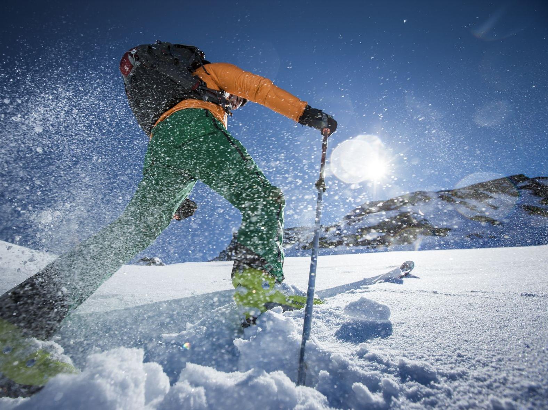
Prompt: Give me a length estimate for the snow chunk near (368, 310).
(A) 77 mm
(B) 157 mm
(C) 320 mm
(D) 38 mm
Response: B

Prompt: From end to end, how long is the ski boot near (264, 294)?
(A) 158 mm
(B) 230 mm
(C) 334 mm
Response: C

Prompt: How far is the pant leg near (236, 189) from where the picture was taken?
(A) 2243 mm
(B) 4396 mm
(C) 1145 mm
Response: C

